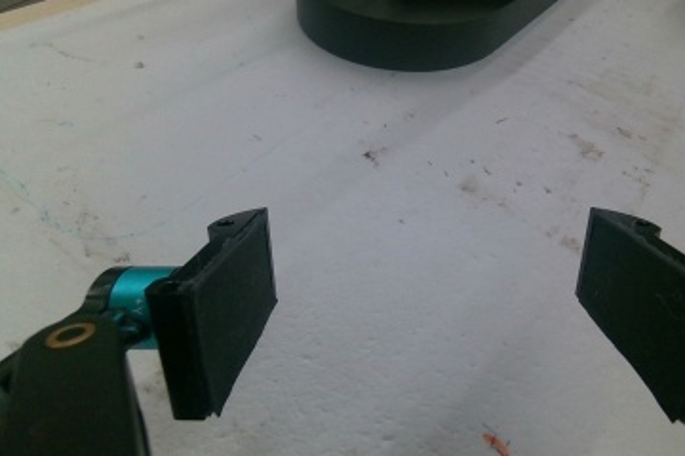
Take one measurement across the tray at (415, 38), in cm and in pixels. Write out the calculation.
Physical size ≈ 14.4 cm
Opposite edges: (307, 36), (514, 36)
Size in pixels = 514 - 307 = 207 px
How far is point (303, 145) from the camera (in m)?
0.210
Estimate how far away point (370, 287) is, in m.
0.160
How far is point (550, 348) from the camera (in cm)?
14.9
